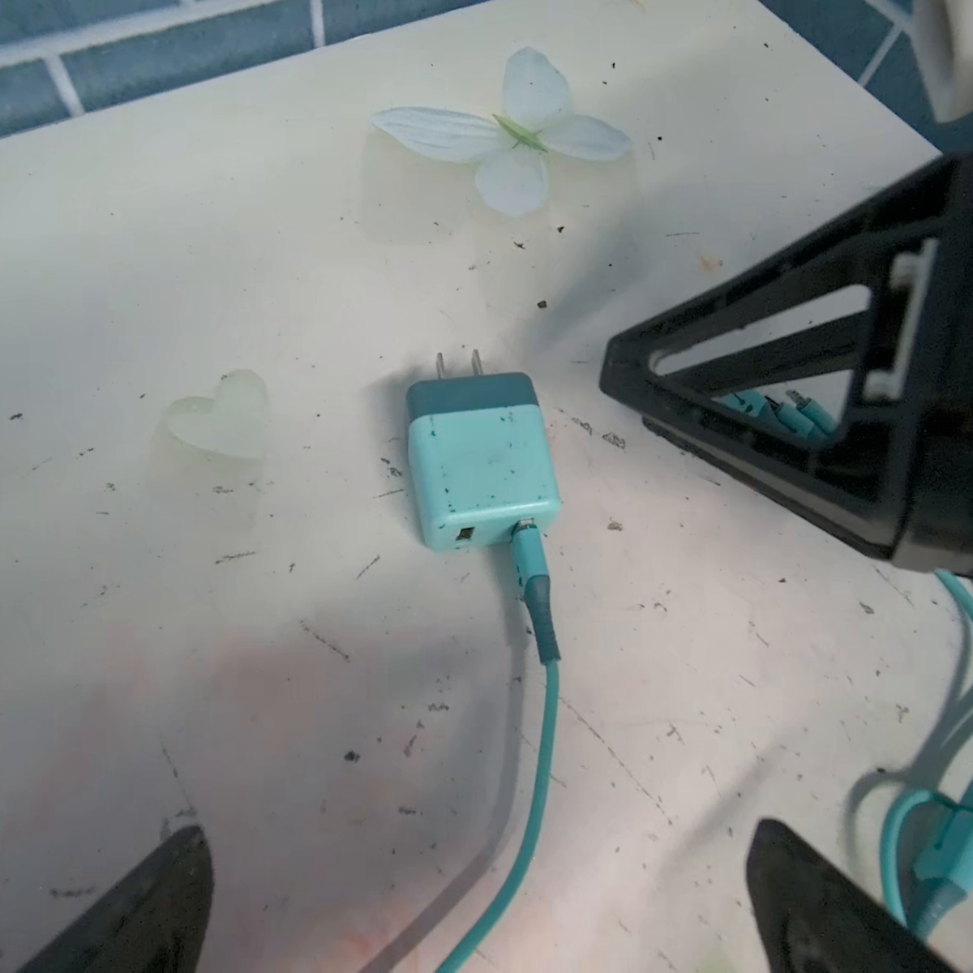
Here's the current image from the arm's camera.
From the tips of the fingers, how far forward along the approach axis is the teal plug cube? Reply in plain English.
To be level with the teal plug cube, the gripper must still advance 8.8 centimeters.
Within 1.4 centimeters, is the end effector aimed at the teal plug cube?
nope
